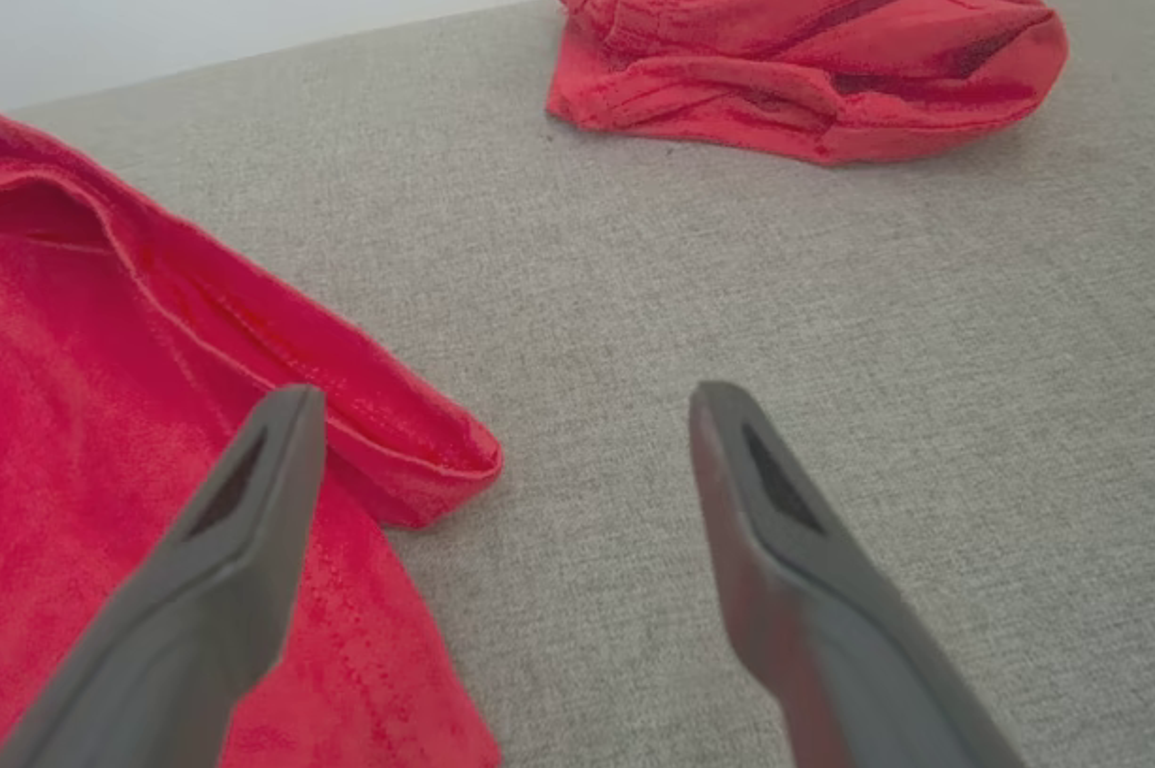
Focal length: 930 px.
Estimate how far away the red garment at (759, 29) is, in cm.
26.1
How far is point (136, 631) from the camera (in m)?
0.071
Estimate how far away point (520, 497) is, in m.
0.191
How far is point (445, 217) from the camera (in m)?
0.266
